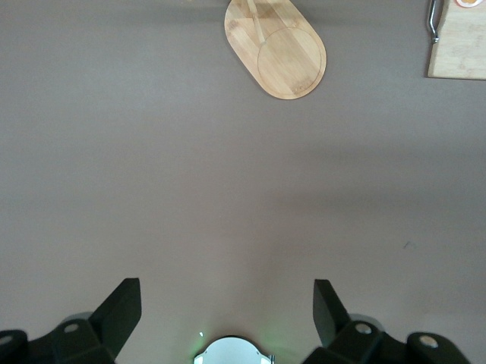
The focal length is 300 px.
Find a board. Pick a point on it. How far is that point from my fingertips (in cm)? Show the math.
Where the fingertips would meet: at (226, 296), depth ≈ 16.4 cm
Board: at (279, 47), depth ≈ 54.4 cm
Ahead = object depth − fingertip depth = 54.4 − 16.4 = 38.0 cm
Right of the fingertips ≈ 7.3 cm
Down from the fingertips ≈ -31.8 cm
Straight-line distance = √(ahead² + right² + down²) = √(38.0² + 7.3² + (-31.8)²) = 50.1 cm
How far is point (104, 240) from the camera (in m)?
0.659
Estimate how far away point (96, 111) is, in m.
0.590
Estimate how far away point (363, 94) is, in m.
0.571
